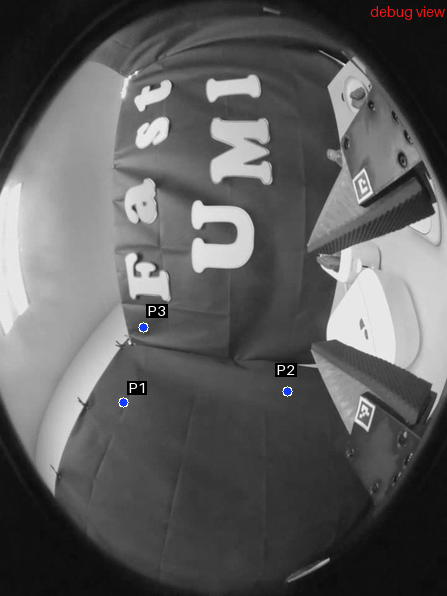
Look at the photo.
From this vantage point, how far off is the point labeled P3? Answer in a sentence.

The camera is 105.3 centimeters from the point labeled P3.

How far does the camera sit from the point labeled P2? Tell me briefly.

Somewhere near 79.1 centimeters.

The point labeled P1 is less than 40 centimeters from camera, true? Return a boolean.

False

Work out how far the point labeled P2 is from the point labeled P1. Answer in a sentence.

It's about 86.8 centimeters.

